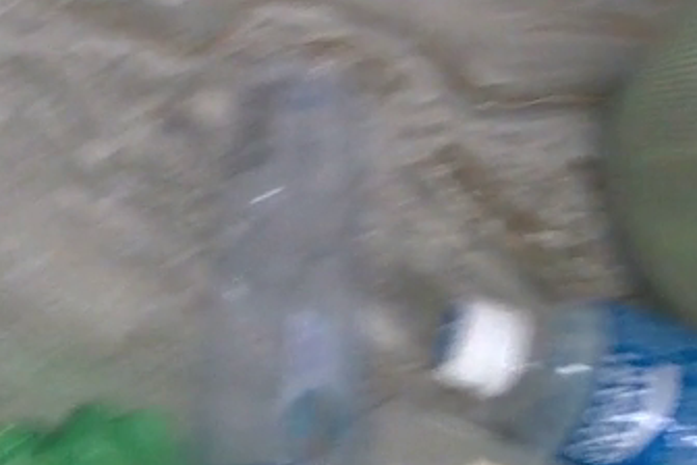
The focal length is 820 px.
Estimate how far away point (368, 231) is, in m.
0.338
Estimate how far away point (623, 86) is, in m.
0.384
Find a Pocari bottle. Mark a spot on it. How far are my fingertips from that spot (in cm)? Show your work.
Where the fingertips would meet: at (303, 446), depth ~ 9.3 cm
Pocari bottle: at (285, 372), depth ~ 29.7 cm
Forward = object depth - fingertip depth = 29.7 - 9.3 = 20.4 cm
Right of the fingertips ~ -0.4 cm
Down from the fingertips ~ 5.0 cm
Distance = sqrt(forward**2 + right**2 + down**2) = sqrt(20.4**2 + (-0.4)**2 + 5.0**2) = 21.0 cm
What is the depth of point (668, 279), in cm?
32.8
